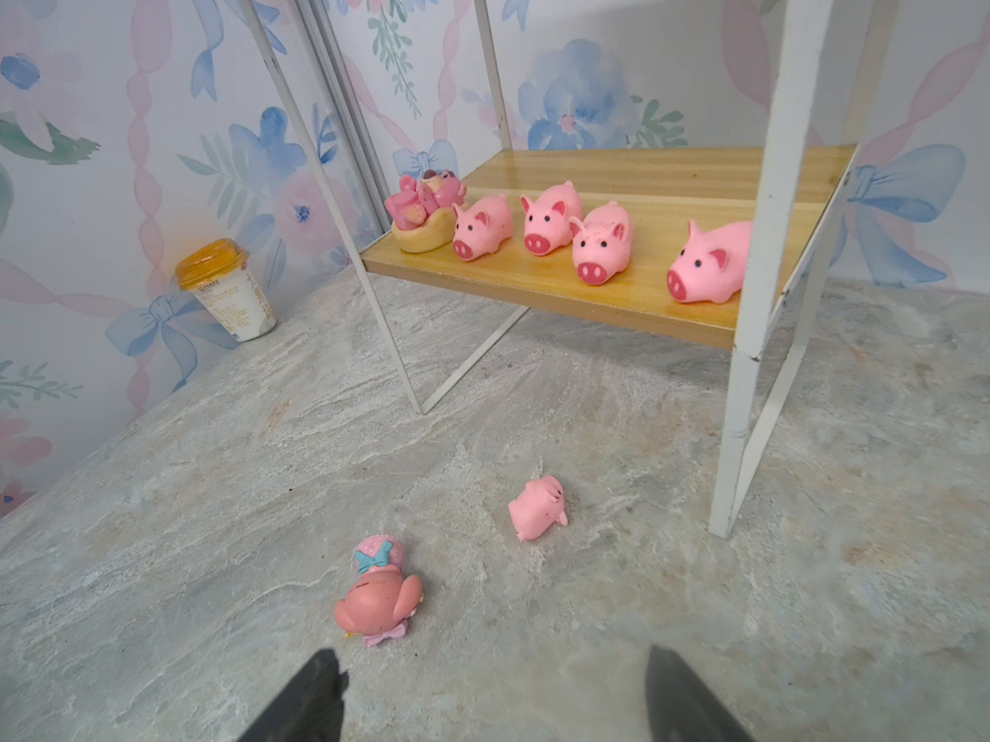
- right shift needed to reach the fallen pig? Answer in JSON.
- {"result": true}
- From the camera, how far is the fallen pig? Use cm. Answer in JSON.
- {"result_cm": 33.0}
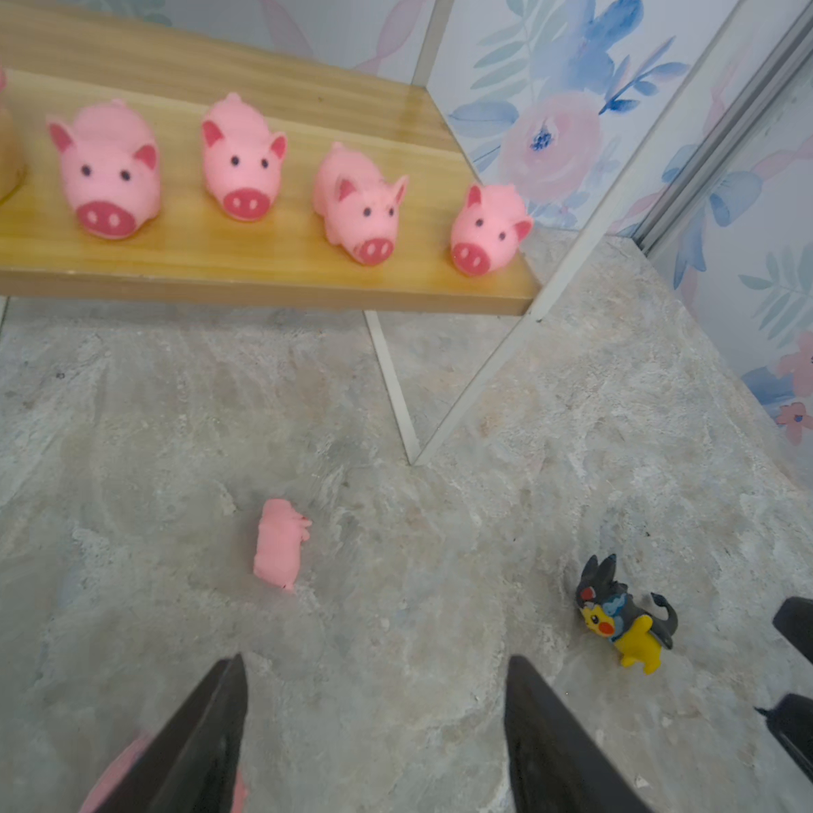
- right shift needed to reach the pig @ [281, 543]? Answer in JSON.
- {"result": false}
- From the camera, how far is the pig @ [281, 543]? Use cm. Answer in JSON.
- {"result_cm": 25.8}
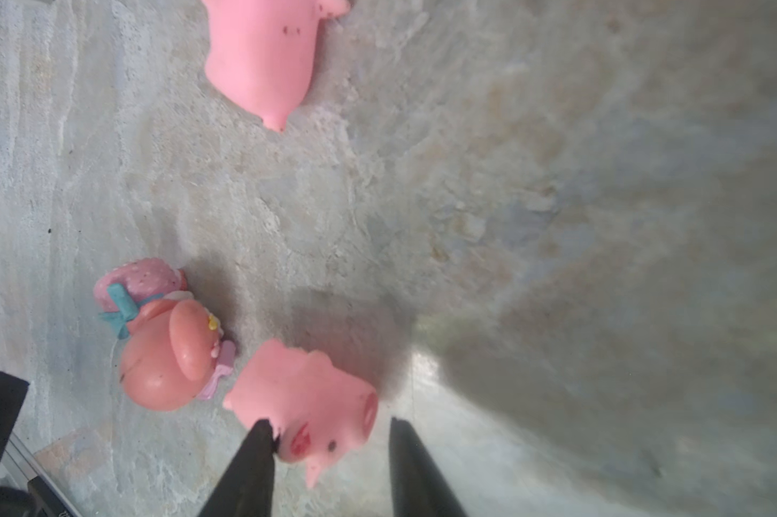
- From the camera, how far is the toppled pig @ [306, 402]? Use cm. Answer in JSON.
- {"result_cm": 10.4}
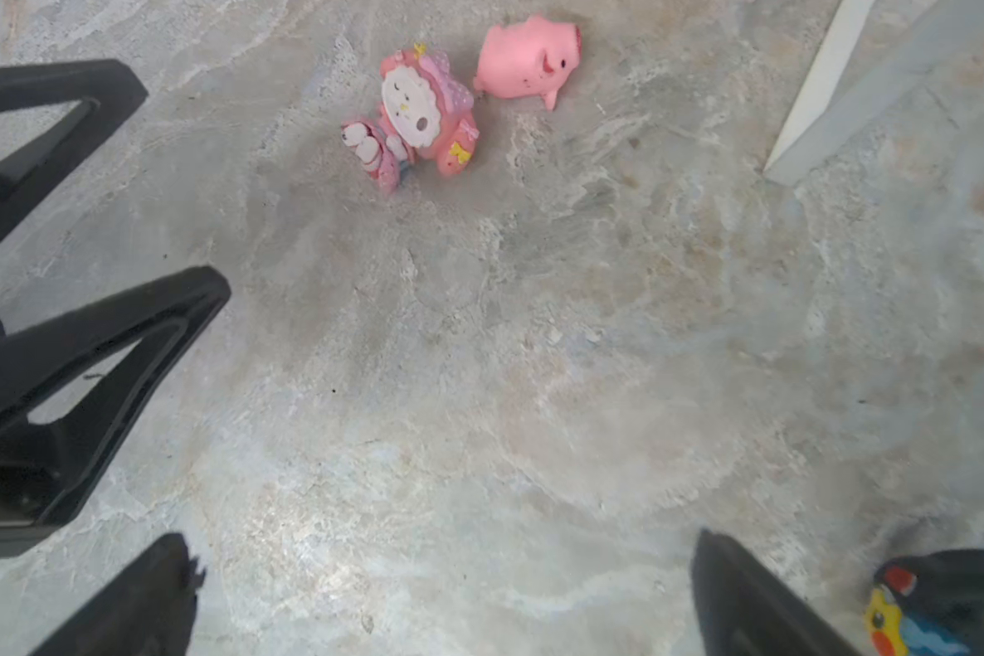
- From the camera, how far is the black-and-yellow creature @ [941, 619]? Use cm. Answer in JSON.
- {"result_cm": 16.6}
